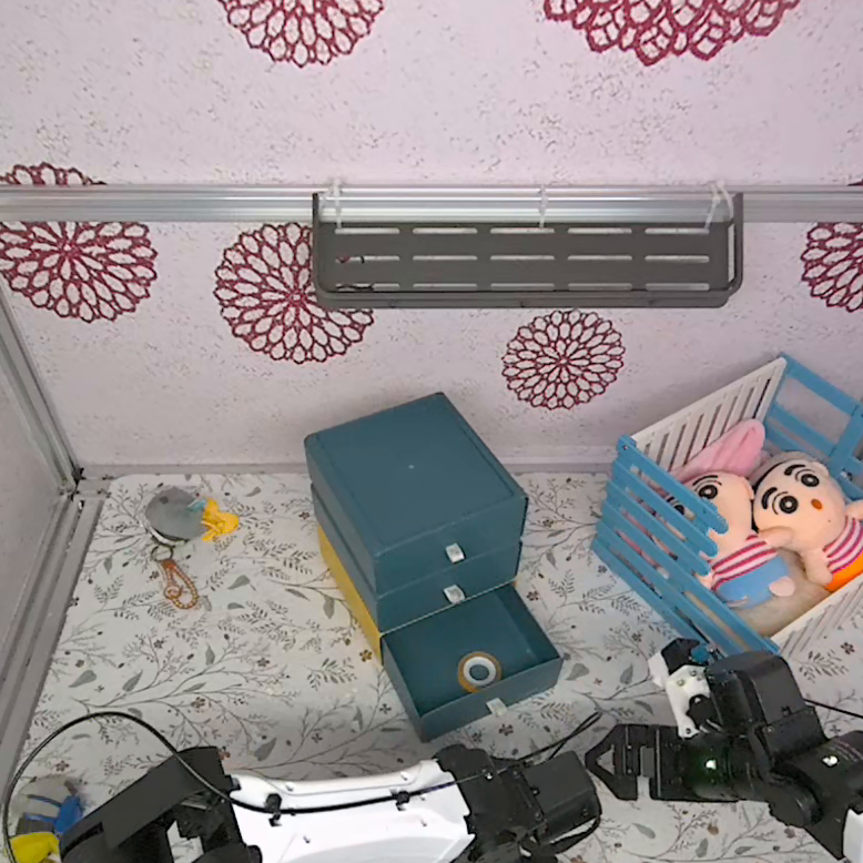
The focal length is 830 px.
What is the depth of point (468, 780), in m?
0.596
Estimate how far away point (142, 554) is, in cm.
114.4
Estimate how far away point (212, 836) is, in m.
0.485
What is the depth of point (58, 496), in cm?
127.7
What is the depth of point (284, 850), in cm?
47.3
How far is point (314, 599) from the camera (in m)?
1.096
